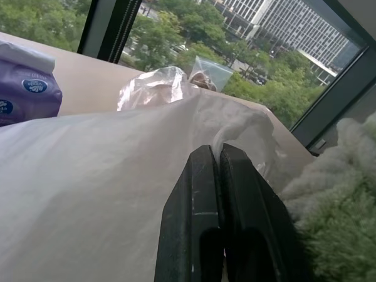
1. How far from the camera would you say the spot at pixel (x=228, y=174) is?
I'd estimate 2.8 inches.
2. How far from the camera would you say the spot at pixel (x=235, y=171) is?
I'd estimate 2.8 inches.
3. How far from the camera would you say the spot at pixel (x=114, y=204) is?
I'd estimate 3.7 inches.
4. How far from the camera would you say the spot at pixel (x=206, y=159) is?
I'd estimate 3.1 inches.
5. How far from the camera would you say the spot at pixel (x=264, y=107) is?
I'd estimate 37.6 inches.
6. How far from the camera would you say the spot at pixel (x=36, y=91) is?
I'd estimate 10.7 inches.
